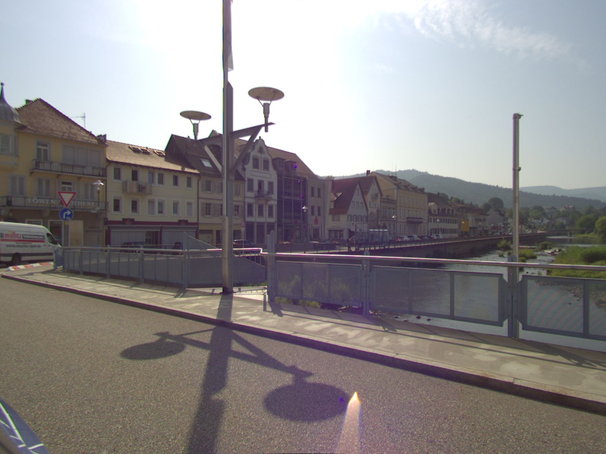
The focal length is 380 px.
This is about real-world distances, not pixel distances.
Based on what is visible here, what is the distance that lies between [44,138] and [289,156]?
1686 inches

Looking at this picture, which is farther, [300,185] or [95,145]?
[300,185]

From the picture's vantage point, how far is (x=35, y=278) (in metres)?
13.5

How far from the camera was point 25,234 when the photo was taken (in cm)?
2398

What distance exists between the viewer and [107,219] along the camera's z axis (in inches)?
1474

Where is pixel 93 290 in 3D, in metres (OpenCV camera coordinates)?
(-5.58, 1.65, 10.08)

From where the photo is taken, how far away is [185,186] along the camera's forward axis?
1760 inches

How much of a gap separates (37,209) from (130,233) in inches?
335

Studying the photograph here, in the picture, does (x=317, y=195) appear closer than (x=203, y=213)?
No

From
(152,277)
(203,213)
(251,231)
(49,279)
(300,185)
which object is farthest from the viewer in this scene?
(300,185)

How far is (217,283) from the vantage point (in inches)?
392

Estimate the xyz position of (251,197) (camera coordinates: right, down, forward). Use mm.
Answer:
(-7293, -4088, 53707)

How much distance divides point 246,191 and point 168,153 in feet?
37.0

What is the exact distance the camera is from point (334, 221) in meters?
76.5

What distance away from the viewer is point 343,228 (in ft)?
246

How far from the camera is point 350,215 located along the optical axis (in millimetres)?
76267

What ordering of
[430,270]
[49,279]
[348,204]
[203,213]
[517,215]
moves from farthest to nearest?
[348,204] > [203,213] > [49,279] > [430,270] > [517,215]

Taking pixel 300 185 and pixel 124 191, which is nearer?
pixel 124 191

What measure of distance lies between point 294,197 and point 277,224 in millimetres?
6246

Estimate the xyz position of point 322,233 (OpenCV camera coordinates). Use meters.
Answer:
(4.11, 1.25, 78.09)

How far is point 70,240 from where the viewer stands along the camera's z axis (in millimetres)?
34694

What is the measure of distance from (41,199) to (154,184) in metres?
11.0

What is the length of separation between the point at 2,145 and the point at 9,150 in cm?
57
